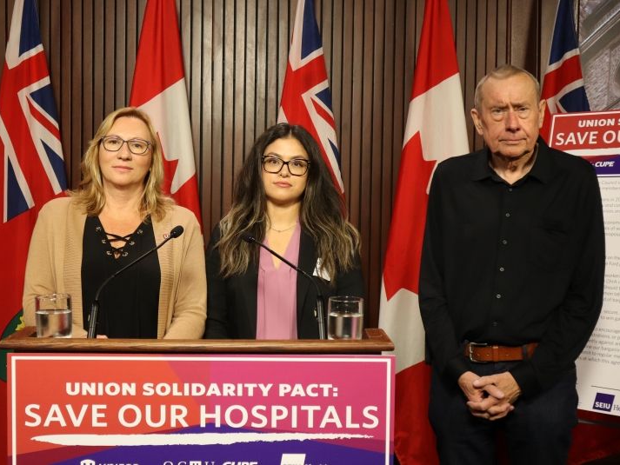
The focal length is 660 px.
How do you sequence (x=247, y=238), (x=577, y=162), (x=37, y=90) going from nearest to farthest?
(x=247, y=238)
(x=577, y=162)
(x=37, y=90)

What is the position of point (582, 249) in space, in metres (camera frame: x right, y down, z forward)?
(0.77, 0.05, 1.91)

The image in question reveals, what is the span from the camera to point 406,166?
298 cm

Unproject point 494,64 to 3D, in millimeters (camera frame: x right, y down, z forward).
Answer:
(893, -814, 3249)

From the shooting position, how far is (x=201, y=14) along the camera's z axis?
3.12 m

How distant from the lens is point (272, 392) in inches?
51.1

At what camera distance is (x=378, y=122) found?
10.6 feet

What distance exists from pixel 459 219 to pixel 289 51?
1.50 meters

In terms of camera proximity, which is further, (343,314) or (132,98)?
(132,98)

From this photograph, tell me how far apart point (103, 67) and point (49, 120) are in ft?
1.29

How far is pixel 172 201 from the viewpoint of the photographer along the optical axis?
2.13 m

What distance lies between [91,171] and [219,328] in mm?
638

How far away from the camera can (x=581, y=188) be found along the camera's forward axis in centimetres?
193

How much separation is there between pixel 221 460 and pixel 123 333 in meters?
0.82

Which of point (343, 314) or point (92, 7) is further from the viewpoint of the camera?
point (92, 7)

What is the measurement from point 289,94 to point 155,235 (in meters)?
1.19

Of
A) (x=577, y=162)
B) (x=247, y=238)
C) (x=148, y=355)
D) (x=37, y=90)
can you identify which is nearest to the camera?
(x=148, y=355)

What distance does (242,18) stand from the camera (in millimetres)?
3140

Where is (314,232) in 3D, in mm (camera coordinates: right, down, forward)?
(14, 0, 2123)

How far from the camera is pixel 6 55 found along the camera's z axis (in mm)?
2841

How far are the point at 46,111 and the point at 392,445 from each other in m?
2.28

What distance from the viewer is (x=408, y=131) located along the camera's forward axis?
3.01 meters
